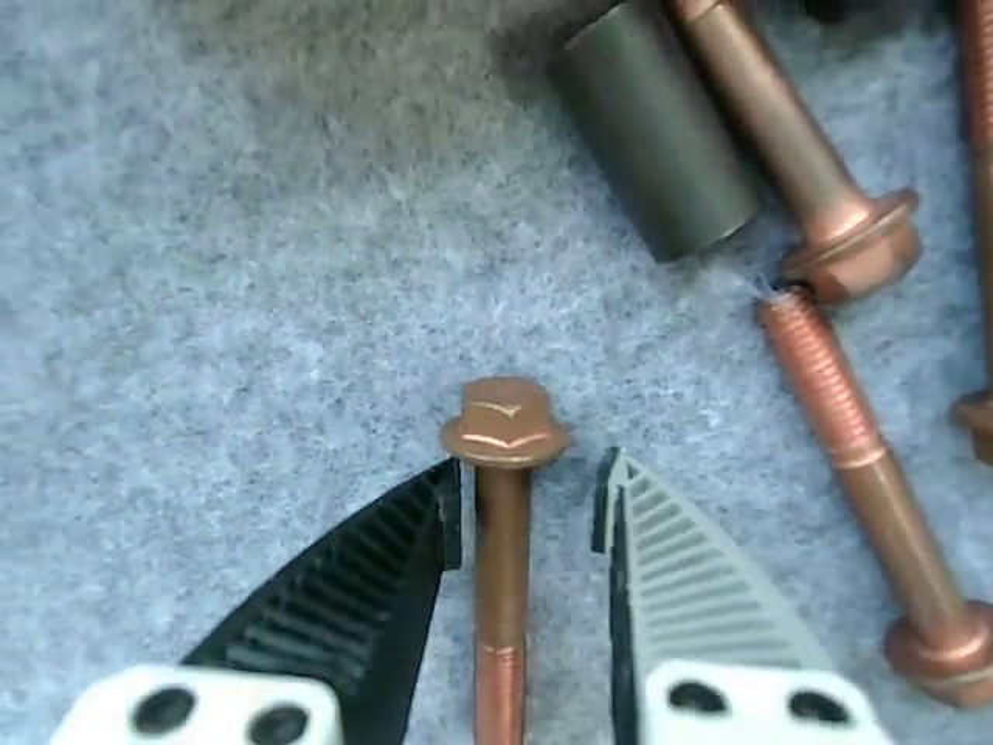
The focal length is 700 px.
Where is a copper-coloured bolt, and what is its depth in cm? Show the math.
Pixel: (939, 647)
Edge pixels: (817, 306), (967, 705)
Apparent size = √((967 − 817)² + (705 − 306)²) = 426 px
Real size ≈ 6.8 cm
Distance = focal length × real size / apparent size = 700 × 6.8 / 426 = 11.2 cm
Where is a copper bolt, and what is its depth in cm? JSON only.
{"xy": [860, 247], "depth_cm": 9.4}
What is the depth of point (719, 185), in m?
0.095
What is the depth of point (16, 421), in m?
0.127
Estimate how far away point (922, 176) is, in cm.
10.6
